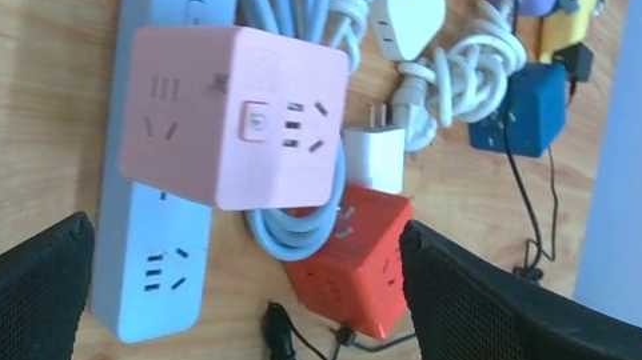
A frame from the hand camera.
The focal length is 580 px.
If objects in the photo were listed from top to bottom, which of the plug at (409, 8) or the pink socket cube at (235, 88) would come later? The pink socket cube
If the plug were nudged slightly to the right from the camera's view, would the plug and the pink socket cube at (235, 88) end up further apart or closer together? Further apart
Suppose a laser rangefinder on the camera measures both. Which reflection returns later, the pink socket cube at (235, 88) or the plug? The plug
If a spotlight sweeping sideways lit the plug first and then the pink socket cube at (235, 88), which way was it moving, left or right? Left
